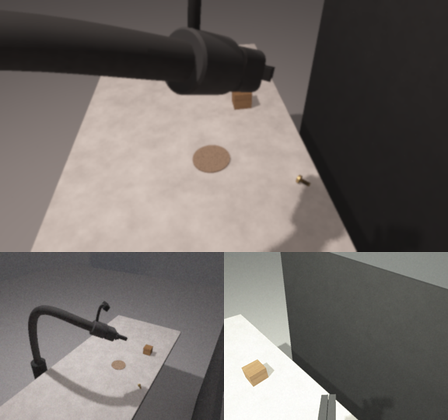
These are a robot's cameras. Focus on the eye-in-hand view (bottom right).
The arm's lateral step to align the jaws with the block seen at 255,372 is 237 mm to the left.
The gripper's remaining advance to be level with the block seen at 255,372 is 278 mm.
